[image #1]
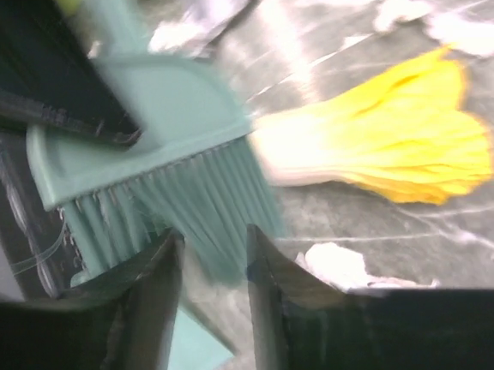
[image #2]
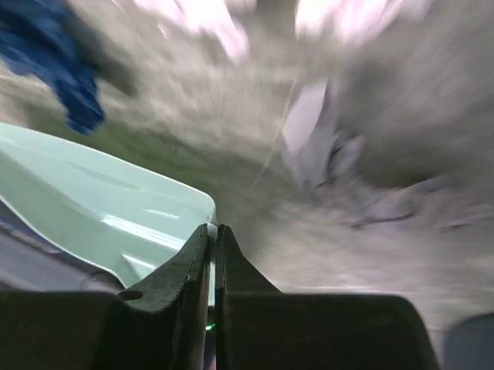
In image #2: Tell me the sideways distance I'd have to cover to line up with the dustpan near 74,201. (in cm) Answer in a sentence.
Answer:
In the left-right direction, the dustpan near 74,201 is displaced from the claw by 8.1 cm left.
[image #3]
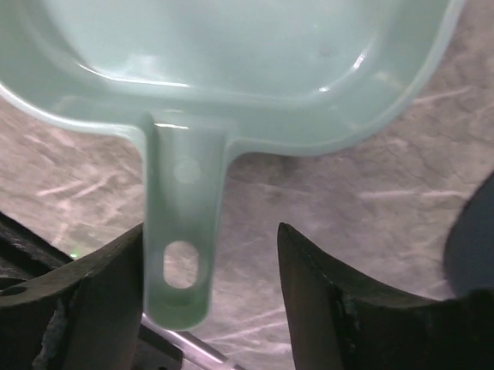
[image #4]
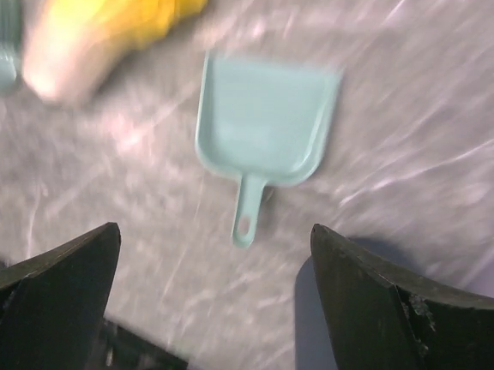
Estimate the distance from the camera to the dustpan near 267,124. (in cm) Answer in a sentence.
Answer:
From the look of it, the dustpan near 267,124 is 38.4 cm from the camera.
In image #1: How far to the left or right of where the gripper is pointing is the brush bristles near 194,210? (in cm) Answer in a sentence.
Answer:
The lateral move that lines the hand up with the brush bristles near 194,210 is 0.9 cm left.
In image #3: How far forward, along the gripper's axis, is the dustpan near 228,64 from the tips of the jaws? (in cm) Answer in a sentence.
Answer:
The approach depth from the fingertips to the dustpan near 228,64 is about 3.2 cm.
